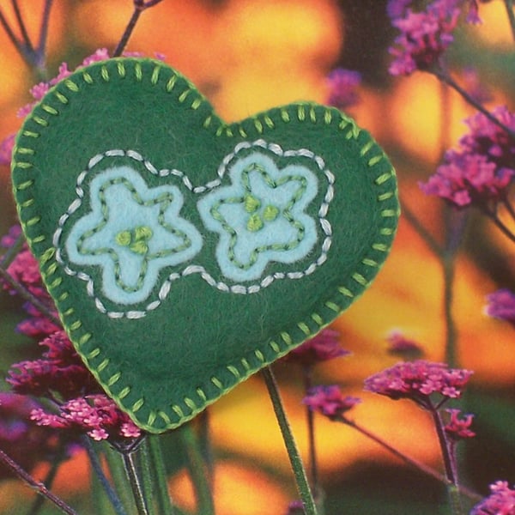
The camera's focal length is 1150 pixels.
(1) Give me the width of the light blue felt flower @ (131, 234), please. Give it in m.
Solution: 0.030 m
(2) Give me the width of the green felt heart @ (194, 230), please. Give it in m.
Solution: 0.083 m
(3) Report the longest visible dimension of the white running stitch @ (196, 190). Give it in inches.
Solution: 2.5 in
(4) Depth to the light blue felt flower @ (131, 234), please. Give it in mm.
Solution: 256 mm
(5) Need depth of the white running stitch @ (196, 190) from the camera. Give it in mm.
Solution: 258 mm
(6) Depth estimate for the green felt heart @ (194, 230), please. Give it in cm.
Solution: 25.8 cm
